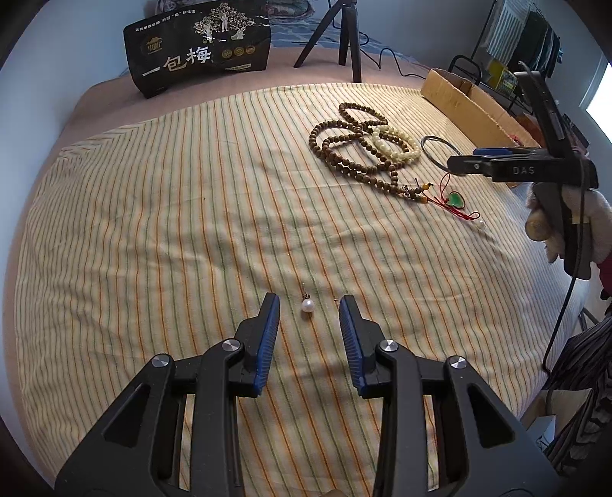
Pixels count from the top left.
Measured from the camera, is pixel (401, 275) farther than pixel (378, 156)?
Options: No | Yes
No
Hey, which is nearer the camera, pixel (299, 77) or pixel (169, 190)?
Options: pixel (299, 77) | pixel (169, 190)
pixel (169, 190)
How far apart, point to point, are pixel (378, 156) and pixel (401, 275)? Roughly is fine.
5 inches
Taking depth into account, what's the distance between pixel (169, 190) and pixel (351, 132)?
Options: 8 inches | 14 inches | 24 inches
8 inches
how far away is pixel (256, 245) from the camera in this shot
Options: 16 inches | 10 inches | 6 inches | 4 inches
6 inches
Depth reading at pixel (307, 207)?
Options: 7 inches | 14 inches
7 inches
Depth estimate for pixel (351, 132), please.
Options: 19 inches | 9 inches
9 inches
